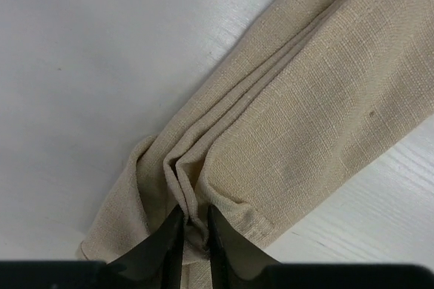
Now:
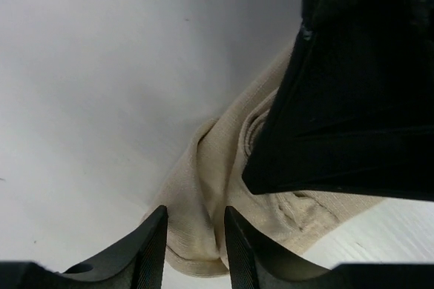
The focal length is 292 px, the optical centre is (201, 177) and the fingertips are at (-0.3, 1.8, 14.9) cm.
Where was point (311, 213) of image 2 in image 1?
[248, 219]
